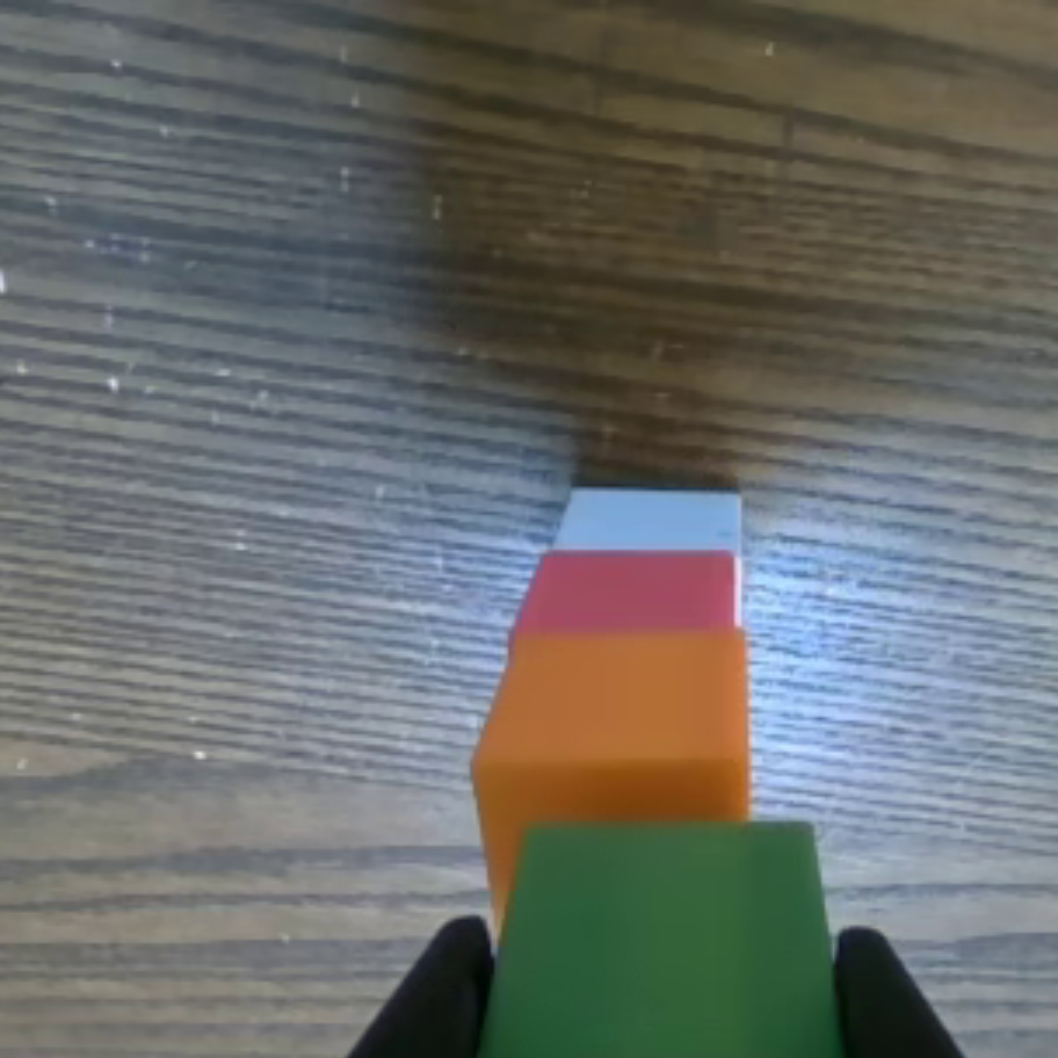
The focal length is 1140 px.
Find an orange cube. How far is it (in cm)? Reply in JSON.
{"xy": [617, 736], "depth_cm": 11.2}
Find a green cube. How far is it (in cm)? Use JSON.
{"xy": [662, 1049], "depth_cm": 8.3}
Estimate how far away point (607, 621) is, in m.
0.131
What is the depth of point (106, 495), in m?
0.179
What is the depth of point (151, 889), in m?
0.213
